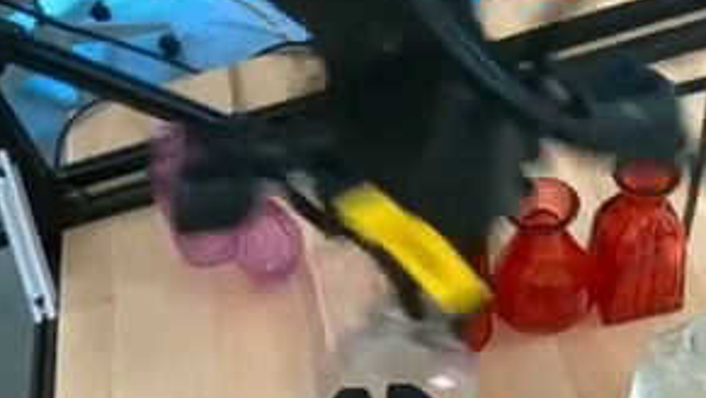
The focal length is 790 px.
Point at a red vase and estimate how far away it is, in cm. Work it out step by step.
Pixel: (639, 231)
Edge pixels: (590, 242), (685, 242)
Size in the image = 685 − 590 = 95 px
True size ≈ 5.5 cm
Depth = focal length × true size / size in the image = 790 × 5.5 / 95 = 45.7 cm
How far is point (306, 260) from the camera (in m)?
0.675
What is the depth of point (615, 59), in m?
0.731
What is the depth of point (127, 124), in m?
0.846
